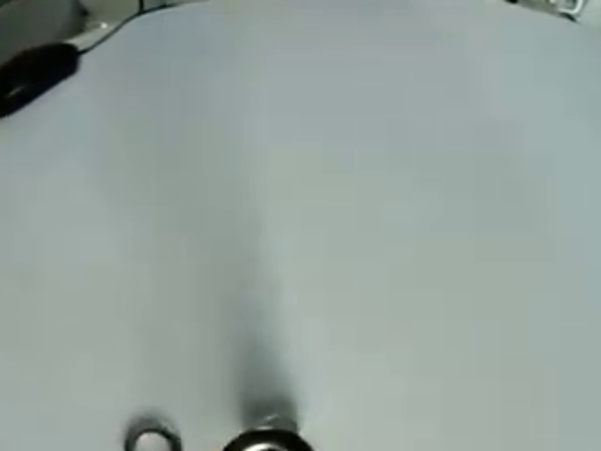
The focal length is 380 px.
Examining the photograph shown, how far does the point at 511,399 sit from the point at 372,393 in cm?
10.3

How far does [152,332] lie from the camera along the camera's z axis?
0.21m

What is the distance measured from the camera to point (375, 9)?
14.57 inches

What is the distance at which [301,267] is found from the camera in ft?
0.77

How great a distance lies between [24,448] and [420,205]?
1.034 ft

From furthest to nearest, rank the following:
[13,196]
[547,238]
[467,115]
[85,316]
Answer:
[467,115] > [547,238] > [13,196] > [85,316]

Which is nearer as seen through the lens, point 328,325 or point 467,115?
point 328,325

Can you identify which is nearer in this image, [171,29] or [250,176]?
[250,176]

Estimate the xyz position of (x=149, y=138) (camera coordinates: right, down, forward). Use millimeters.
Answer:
(-110, -69, 268)

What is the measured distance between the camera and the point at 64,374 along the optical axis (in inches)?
7.49

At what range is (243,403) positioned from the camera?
0.20 metres

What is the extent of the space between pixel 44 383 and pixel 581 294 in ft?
1.32

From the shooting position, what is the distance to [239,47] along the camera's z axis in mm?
319

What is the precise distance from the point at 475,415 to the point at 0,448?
12.39 inches

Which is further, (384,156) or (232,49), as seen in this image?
(232,49)

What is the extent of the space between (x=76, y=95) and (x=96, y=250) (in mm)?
162

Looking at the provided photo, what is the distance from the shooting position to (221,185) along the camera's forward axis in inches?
10.02

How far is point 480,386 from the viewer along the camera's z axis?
0.21 metres

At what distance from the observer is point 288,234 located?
9.59 inches

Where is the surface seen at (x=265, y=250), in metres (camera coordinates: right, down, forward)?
(-0.022, 0.016, 0.237)

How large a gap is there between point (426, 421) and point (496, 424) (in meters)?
0.06

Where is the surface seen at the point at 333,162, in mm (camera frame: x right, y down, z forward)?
(24, -45, 271)

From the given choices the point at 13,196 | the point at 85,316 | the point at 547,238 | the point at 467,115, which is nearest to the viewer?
the point at 85,316
